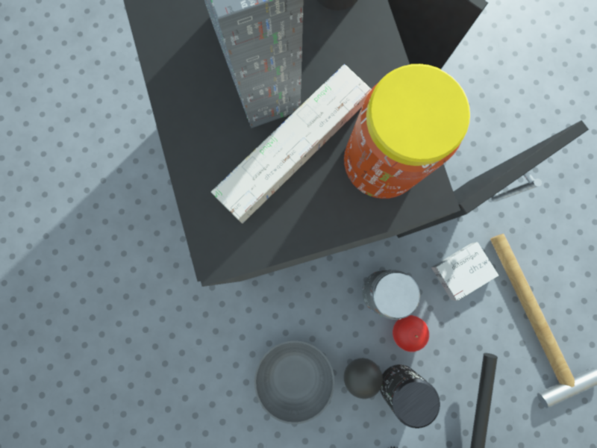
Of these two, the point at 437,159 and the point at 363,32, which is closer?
the point at 437,159

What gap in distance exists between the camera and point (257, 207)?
45.5 cm

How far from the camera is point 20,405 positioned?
739mm

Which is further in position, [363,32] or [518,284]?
[518,284]

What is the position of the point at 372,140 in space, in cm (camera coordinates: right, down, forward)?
(6.0, -6.8, 33.6)

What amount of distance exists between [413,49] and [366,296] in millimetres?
406

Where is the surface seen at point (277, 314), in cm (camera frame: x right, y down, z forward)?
(-3.9, 16.6, 76.0)

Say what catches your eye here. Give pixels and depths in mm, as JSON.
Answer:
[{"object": "jar", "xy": [391, 294], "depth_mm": 663}, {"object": "box", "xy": [292, 144], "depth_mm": 437}, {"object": "can", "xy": [410, 396], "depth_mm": 639}]

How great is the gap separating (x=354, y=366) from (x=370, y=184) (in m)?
0.399

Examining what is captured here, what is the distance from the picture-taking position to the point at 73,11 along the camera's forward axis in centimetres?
82.9

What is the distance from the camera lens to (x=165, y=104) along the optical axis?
1.567 ft

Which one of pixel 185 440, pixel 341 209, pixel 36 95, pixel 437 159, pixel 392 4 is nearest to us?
pixel 437 159

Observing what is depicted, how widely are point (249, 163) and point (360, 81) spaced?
0.487 feet

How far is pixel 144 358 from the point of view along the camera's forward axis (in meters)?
0.750

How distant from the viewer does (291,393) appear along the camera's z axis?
74.0 centimetres

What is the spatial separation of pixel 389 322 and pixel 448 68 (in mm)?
509

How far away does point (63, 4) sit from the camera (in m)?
0.830

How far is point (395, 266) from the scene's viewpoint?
2.533ft
